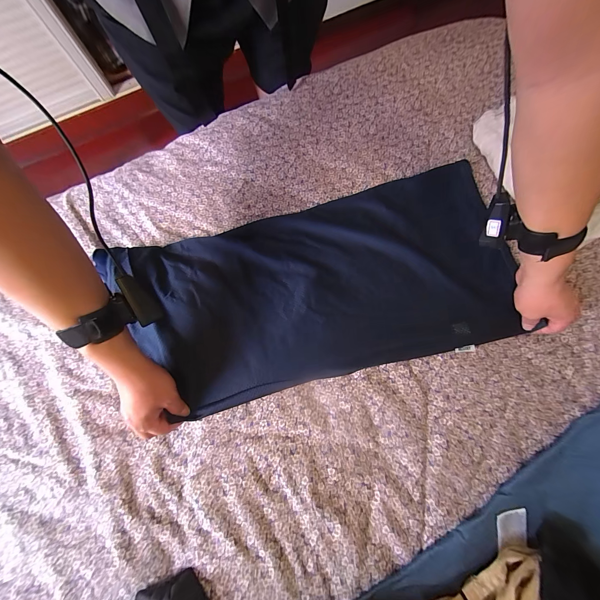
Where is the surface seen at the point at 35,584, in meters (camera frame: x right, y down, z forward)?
(-0.363, 0.389, 0.350)

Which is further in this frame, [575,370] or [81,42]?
[81,42]

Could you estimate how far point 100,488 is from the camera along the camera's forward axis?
1.201 feet

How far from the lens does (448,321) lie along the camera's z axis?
426mm

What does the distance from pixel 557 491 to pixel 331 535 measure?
13.16 inches

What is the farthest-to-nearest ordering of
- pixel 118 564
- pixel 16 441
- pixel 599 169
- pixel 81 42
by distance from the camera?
pixel 81 42, pixel 16 441, pixel 118 564, pixel 599 169

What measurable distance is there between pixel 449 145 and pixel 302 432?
59.6 cm

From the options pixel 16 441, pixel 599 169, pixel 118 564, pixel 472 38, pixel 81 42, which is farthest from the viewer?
pixel 81 42

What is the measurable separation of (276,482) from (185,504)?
135 millimetres

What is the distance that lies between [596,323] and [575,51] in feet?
1.414

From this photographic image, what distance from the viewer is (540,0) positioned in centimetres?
18.3

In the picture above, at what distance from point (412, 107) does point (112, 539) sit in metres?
0.885

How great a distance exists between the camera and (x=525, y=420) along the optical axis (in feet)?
1.294

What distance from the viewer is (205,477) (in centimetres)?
37.7

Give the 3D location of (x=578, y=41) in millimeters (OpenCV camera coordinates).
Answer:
(201, -186, 184)

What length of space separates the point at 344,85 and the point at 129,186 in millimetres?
472

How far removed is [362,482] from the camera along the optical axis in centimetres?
38.4

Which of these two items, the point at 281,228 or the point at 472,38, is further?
the point at 472,38

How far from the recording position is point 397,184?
473mm

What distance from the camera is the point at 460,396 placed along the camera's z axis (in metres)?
0.400

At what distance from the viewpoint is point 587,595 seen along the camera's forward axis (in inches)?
11.66

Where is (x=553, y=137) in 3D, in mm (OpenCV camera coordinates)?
(230, -148, 232)

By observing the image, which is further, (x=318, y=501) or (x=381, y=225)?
(x=381, y=225)
